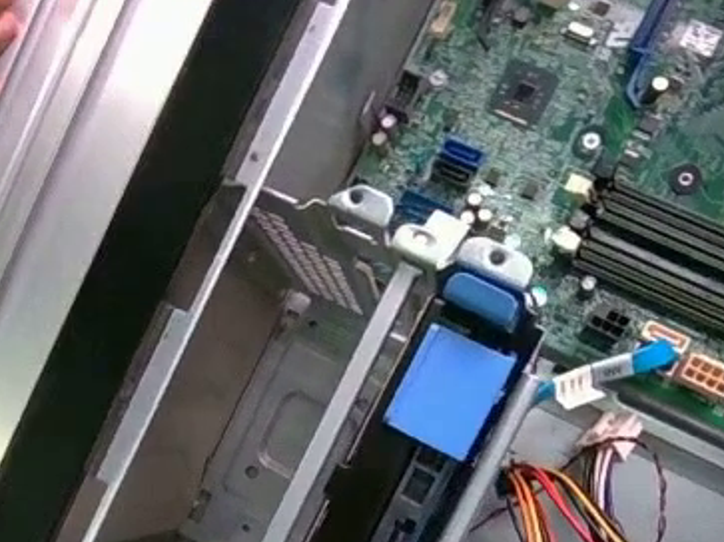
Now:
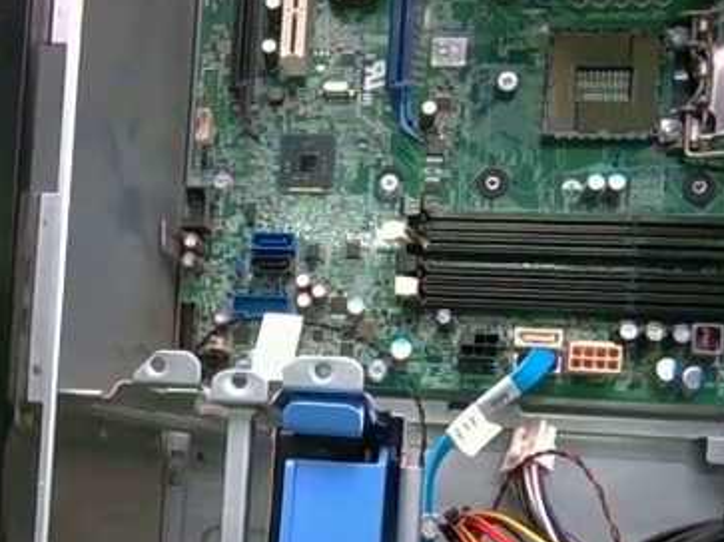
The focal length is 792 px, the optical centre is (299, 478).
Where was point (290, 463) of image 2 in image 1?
[434, 326]
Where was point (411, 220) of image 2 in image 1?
[598, 182]
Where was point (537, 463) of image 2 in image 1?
[614, 448]
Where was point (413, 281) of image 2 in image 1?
[576, 239]
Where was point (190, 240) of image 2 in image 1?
[387, 120]
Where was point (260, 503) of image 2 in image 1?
[391, 353]
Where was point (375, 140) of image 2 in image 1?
[595, 96]
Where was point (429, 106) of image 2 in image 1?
[660, 83]
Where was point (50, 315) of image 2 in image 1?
[284, 114]
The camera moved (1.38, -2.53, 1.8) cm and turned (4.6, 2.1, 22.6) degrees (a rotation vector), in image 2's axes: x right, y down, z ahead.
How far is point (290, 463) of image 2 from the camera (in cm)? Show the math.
Same point in image 1: (434, 326)
Lens distortion: small
Without the rotation = (434, 326) rotated by (-4.6, -2.1, -22.6) degrees = (348, 356)
Parallax in y = 356 − 463 = -107 px
Pixels from centre = 356 − 478 = -122 px
Depth = (focal length × move down − pixels from centre × move ahead) ÷ parallax = (792 × (-2.53) − (-122) × 1.8) ÷ (-107) = (-2003.76 − (-219.6)) ÷ (-107) = -1784.16 ÷ (-107) = 16.7 cm
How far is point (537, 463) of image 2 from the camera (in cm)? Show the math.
Same point in image 1: (614, 448)
Lens distortion: small
Without the rotation = (614, 448) rotated by (-4.6, -2.1, -22.6) degrees = (557, 399)
Parallax in y = 399 − 463 = -64 px
Pixels from centre = 399 − 478 = -79 px
Depth = (focal length × move down − pixels from centre × move ahead) ÷ parallax = (792 × (-2.53) − (-79) × 1.8) ÷ (-64) = (-2003.76 − (-142.2)) ÷ (-64) = -1861.56 ÷ (-64) = 29.1 cm
